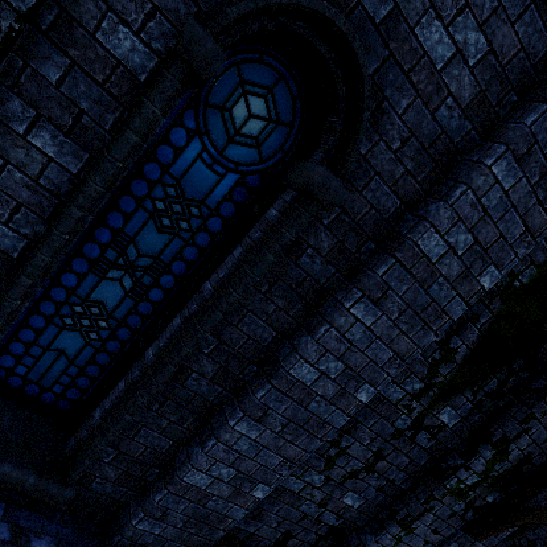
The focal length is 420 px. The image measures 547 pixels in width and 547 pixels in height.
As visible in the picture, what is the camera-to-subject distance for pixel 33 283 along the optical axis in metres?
2.80

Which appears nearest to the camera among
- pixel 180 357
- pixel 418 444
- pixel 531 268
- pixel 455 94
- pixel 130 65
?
pixel 130 65

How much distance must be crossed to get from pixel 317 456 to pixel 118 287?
2.85 metres

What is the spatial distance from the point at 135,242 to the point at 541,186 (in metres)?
3.35

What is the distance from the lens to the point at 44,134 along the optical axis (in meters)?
2.76

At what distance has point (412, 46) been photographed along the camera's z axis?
3336mm

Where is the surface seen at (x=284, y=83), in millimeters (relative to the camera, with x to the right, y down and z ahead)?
(63, -1448, 3575)

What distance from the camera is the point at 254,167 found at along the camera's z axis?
3717 mm

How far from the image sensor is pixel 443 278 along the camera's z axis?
3.81 metres

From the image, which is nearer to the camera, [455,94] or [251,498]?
[455,94]

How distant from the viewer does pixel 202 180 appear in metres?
3.62

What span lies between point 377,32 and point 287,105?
0.78m

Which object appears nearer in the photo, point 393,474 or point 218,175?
point 218,175

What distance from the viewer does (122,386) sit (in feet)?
11.7

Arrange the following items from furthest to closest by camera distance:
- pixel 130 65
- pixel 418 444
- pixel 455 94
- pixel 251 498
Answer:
pixel 418 444, pixel 251 498, pixel 455 94, pixel 130 65

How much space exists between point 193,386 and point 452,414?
3117 mm

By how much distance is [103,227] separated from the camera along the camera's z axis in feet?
11.4

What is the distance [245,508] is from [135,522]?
113cm

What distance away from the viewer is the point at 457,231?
367cm

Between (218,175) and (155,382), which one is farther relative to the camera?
(218,175)

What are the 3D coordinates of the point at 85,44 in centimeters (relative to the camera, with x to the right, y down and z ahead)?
(-116, -137, 269)

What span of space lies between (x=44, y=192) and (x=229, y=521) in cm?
361

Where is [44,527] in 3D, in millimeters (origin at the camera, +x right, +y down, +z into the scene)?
(-2176, 2408, 3526)
